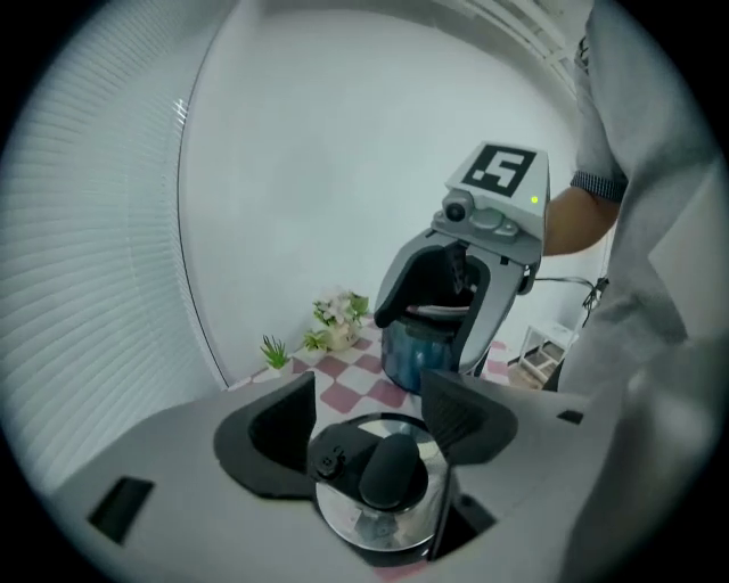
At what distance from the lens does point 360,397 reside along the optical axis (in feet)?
1.137

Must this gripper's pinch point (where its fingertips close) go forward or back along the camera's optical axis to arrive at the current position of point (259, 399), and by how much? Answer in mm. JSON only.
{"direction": "back", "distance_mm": 58}

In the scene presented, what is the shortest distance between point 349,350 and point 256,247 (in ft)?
1.816

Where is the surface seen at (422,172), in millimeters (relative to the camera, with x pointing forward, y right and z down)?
(675, 257, -534)

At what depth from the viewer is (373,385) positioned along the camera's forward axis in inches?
14.96

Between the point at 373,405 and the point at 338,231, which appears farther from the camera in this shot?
the point at 338,231

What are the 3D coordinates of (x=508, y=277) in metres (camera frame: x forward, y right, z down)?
(0.105, 0.105, -0.009)

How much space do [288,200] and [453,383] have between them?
757 mm

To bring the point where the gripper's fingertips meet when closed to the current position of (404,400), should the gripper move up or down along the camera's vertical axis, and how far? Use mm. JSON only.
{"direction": "down", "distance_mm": 191}

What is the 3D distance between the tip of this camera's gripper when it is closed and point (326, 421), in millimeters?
288

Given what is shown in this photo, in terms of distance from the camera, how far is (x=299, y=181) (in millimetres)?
595

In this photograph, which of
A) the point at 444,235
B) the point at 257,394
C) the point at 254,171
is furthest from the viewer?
the point at 254,171

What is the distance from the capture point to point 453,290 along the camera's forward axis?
196 millimetres

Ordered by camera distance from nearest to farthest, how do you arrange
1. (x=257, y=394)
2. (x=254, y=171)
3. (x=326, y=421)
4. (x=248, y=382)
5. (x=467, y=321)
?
(x=257, y=394) < (x=467, y=321) < (x=326, y=421) < (x=248, y=382) < (x=254, y=171)

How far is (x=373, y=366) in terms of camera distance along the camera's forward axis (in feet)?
1.459

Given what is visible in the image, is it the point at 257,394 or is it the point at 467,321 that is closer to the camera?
the point at 257,394

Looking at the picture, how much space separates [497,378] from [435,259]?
41.5 centimetres

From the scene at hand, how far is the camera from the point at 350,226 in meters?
0.690

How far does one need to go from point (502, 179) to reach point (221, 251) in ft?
2.487

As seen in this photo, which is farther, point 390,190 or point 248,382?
point 390,190

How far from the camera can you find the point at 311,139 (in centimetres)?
54.9

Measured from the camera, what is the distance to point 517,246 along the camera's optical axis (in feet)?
0.351

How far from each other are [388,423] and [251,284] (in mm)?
728

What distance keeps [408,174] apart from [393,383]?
79.9 centimetres

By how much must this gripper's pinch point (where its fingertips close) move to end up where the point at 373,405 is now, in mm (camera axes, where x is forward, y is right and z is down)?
(215, 8, 196)

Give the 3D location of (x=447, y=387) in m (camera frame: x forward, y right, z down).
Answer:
(0.067, 0.037, 0.044)

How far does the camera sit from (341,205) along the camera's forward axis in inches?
25.90
